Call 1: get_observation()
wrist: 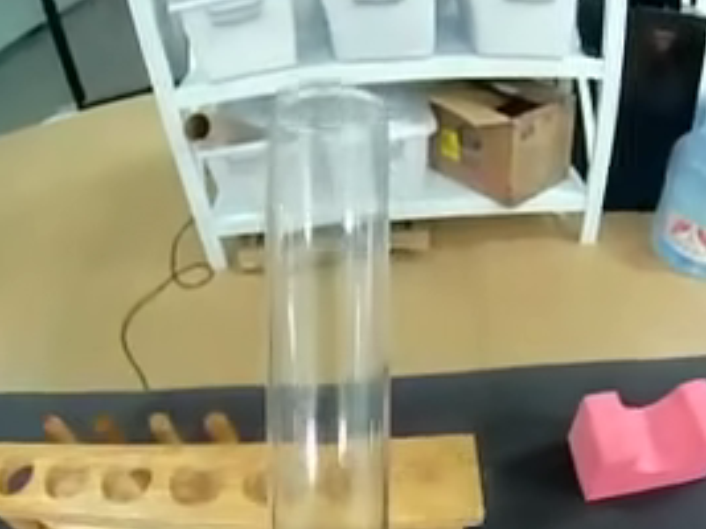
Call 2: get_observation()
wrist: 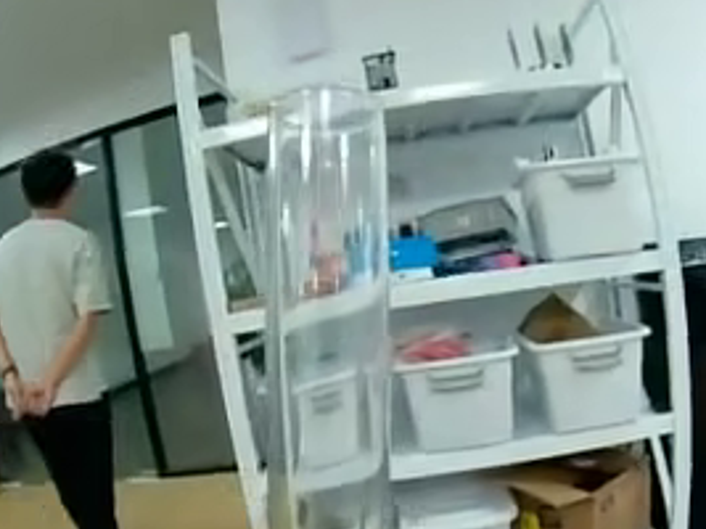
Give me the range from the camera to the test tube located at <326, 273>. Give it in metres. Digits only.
0.10
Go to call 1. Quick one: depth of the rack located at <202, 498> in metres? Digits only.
0.19
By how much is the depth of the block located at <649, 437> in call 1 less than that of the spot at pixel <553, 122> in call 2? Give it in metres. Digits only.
1.48
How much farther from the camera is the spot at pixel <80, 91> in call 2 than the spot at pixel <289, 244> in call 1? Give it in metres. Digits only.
3.16
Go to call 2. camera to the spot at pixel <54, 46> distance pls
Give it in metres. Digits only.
2.87
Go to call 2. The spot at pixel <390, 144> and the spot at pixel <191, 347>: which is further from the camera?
spot at pixel <191, 347>
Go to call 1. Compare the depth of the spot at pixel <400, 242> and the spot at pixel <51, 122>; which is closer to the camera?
spot at pixel <400, 242>
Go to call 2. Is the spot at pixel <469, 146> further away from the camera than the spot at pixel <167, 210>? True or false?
false
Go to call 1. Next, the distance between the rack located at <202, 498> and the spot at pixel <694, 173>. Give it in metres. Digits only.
1.56
